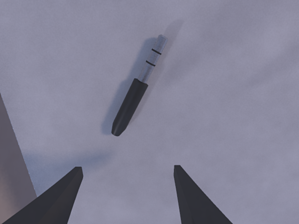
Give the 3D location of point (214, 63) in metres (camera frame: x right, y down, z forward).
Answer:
(0.042, -0.031, 0.111)

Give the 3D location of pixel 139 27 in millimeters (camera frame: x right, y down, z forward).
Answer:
(-6, -50, 103)

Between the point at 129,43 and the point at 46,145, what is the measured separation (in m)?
0.098

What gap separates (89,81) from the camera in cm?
11.4

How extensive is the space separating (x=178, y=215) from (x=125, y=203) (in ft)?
0.170

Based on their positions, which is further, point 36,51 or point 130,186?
point 130,186

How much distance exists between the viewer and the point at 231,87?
0.387ft

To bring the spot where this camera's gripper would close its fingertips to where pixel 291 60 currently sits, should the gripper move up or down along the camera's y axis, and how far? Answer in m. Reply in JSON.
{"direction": "up", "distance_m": 0.066}

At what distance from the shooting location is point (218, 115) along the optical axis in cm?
12.6

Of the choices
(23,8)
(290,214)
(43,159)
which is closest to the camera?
(23,8)

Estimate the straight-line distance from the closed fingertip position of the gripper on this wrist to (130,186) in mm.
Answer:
61

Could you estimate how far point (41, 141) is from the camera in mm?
131

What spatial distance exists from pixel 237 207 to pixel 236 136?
0.077 m

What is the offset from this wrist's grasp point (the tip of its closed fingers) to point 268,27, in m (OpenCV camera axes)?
(0.083, -0.084, 0.007)

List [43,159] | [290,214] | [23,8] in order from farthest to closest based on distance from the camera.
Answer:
[290,214]
[43,159]
[23,8]

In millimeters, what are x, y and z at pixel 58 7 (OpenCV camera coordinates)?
(-51, -59, 98)

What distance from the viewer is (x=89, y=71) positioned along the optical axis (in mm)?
112

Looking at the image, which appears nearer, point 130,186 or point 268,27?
point 268,27

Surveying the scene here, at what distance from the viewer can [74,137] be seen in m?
0.130

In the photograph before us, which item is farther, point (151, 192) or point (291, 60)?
point (151, 192)

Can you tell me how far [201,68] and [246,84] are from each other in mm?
34

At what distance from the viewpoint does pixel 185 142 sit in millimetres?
134

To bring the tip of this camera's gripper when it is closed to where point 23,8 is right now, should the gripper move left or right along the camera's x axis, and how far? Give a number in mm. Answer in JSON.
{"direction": "left", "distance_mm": 59}

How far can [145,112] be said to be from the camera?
12.3cm

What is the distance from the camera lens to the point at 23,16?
9.9cm

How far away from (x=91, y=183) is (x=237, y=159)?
0.403 feet

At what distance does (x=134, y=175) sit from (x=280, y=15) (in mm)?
148
